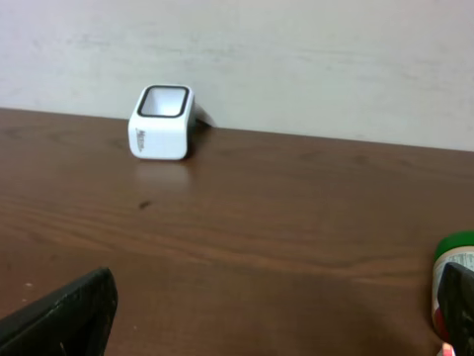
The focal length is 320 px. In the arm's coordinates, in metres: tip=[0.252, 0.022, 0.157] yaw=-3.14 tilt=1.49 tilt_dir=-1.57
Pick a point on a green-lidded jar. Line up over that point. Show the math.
Green-lidded jar: pixel (473, 248)
Going straight down, the gripper lands: below the picture
Gap right in the picture ≈ 0.173 m
Gap up in the picture ≈ 0.142 m
Picture right, in the arm's axes = (cos(yaw), sin(yaw)) = (cos(-3.14), sin(-3.14)) = (-1.000, -0.002)
Picture up, in the arm's axes = (-sin(yaw), cos(yaw)) = (0.002, -1.000)
Move = gap right × picture right + gap up × picture up = 0.173 × (-1.000, -0.002) + 0.142 × (0.002, -1.000) = (-0.173, -0.142) m
Target = tip + move = (0.252, 0.022) + (-0.173, -0.142) = (0.079, -0.120) m
Length of the move = √((-0.173)² + (-0.142)²) = 0.224 m
Lined up before moving (within 0.02 m)? 0.224 ≥ 0.02, so no
